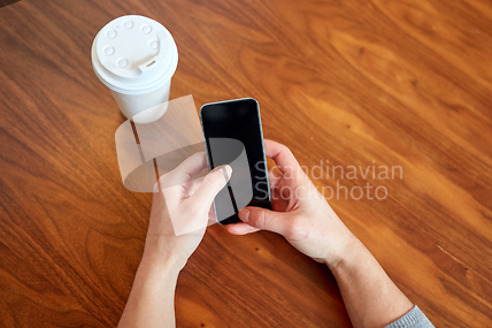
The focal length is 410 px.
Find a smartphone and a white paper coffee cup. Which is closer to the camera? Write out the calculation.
Smartphone: pixel (237, 153), depth ≈ 46.6 cm
White paper coffee cup: pixel (136, 65), depth ≈ 38.2 cm
Comparison: 38.2 < 46.6
Closer: white paper coffee cup
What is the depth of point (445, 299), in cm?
48.7
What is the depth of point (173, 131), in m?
0.501
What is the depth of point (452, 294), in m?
0.489
